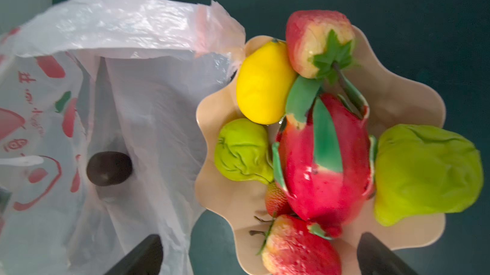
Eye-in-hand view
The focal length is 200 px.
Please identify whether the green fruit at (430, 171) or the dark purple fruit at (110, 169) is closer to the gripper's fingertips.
The green fruit.
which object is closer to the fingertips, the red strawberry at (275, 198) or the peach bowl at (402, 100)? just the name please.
The red strawberry.
